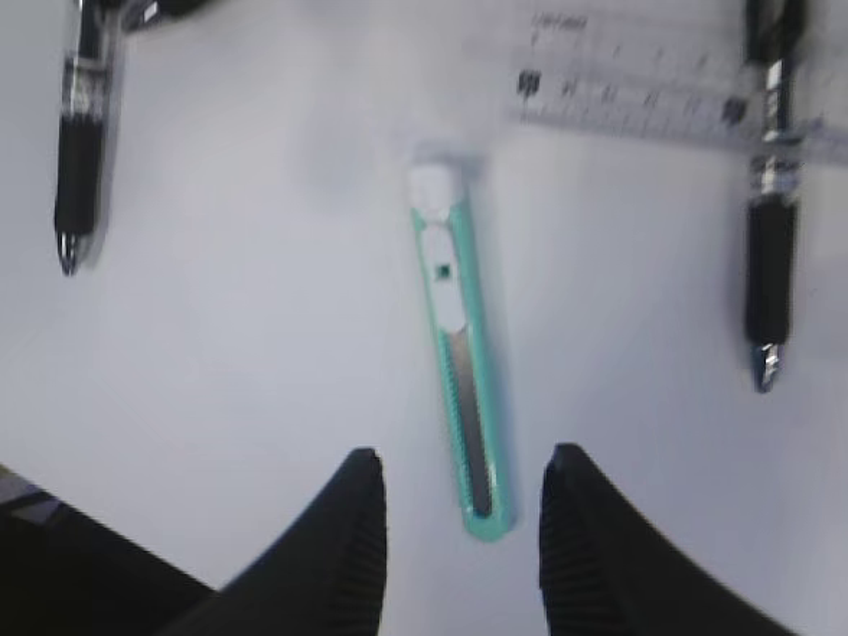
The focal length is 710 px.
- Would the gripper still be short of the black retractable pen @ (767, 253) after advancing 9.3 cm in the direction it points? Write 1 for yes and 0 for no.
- 0
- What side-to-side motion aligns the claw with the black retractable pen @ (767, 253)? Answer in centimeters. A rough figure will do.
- 8 cm to the right, more or less.
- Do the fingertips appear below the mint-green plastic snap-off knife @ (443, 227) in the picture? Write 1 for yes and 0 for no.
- 1.
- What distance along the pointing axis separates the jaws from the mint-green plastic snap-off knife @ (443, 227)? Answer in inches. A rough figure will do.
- Estimated 4 in.
